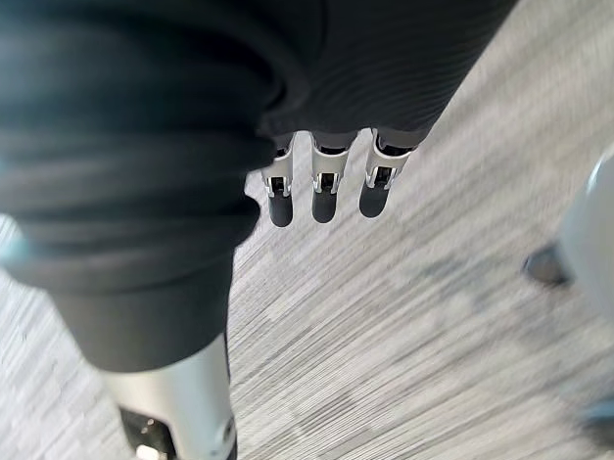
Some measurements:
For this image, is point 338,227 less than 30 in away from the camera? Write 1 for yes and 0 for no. 1
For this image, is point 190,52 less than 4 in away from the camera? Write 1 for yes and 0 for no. 1
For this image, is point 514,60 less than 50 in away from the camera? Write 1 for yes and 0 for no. 1
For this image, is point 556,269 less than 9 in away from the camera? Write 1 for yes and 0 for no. 0
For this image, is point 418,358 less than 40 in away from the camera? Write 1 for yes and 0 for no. 1
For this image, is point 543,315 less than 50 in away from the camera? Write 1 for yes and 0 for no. 1
